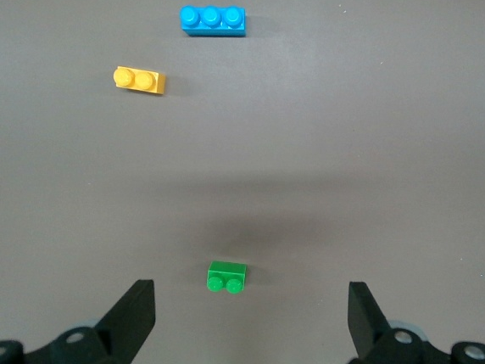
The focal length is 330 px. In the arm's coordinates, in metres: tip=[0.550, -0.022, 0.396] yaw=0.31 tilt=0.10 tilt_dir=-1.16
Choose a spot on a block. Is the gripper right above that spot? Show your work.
Block: pixel (209, 20)
Where the gripper would land: (265, 156)
Gap right in the picture ~ -0.074 m
Gap up in the picture ~ 0.208 m
Picture right, in the arm's axes = (cos(yaw), sin(yaw)) = (cos(0.31), sin(0.31)) = (0.952, 0.305)
Picture up, in the arm's axes = (-sin(yaw), cos(yaw)) = (-0.305, 0.952)
Move = gap right * picture right + gap up * picture up = -0.074 * (0.952, 0.305) + 0.208 * (-0.305, 0.952) = (-0.134, 0.175) m
Goal = tip + move = (0.550, -0.022) + (-0.134, 0.175) = (0.416, 0.153) m
Distance to move = sqrt((-0.134)**2 + 0.175**2) = 0.220 m
Lined up (within 0.02 m)? 0.220 >= 0.02, so no
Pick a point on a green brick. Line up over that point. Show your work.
Green brick: pixel (226, 275)
Where the gripper would land: (265, 156)
Gap right in the picture ~ -0.069 m
Gap up in the picture ~ -0.197 m
Picture right, in the arm's axes = (cos(yaw), sin(yaw)) = (cos(0.31), sin(0.31)) = (0.952, 0.305)
Picture up, in the arm's axes = (-sin(yaw), cos(yaw)) = (-0.305, 0.952)
Move = gap right * picture right + gap up * picture up = -0.069 * (0.952, 0.305) + (-0.197) * (-0.305, 0.952) = (-0.006, -0.209) m
Goal = tip + move = (0.550, -0.022) + (-0.006, -0.209) = (0.544, -0.231) m
Distance to move = sqrt((-0.006)**2 + (-0.209)**2) = 0.209 m
Lined up before the move (within 0.02 m)? 0.209 >= 0.02, so no
